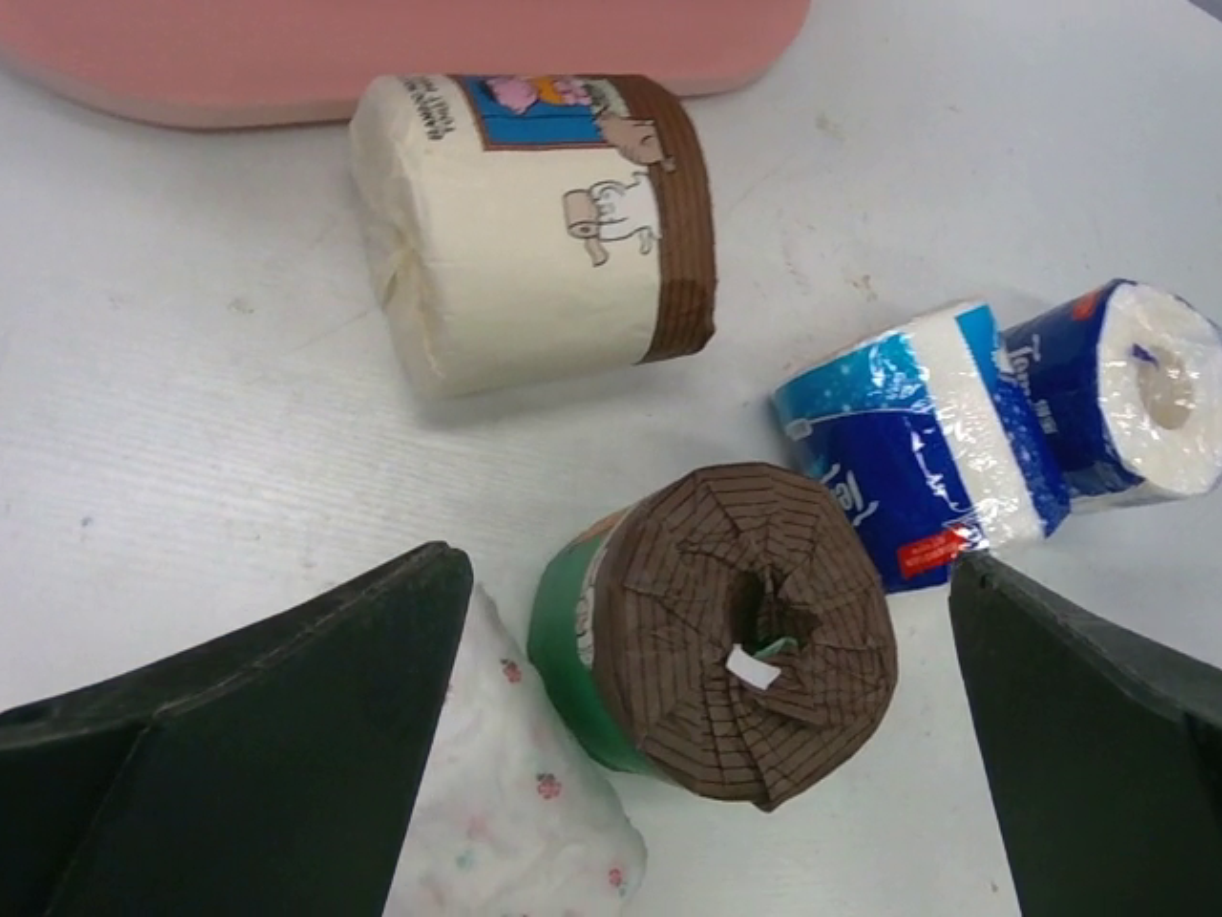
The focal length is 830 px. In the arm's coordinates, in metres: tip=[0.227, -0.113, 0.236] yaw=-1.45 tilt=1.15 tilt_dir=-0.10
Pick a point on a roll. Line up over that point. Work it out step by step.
Roll: at (531, 180)
Going straight down, the gripper lands at: (487, 608)
Error right in the image ≈ -0.012 m (as if seen from straight overhead; perspective puts the point's pixel right of the landing spot)
Error up in the image ≈ 0.139 m
Image right, in the arm's axes = (cos(yaw), sin(yaw)) = (cos(-1.45), sin(-1.45)) = (0.121, -0.993)
Image up, in the arm's axes = (-sin(yaw), cos(yaw)) = (0.993, 0.121)
Move = error right * image right + error up * image up = -0.012 * (0.121, -0.993) + 0.139 * (0.993, 0.121) = (0.137, 0.029) m
New position = tip + move = (0.227, -0.113) + (0.137, 0.029) = (0.364, -0.084) m
Distance to move = sqrt(0.137^2 + 0.029^2) = 0.140 m
Lined up before the move (within 0.02 m)? 0.140 >= 0.02, so no
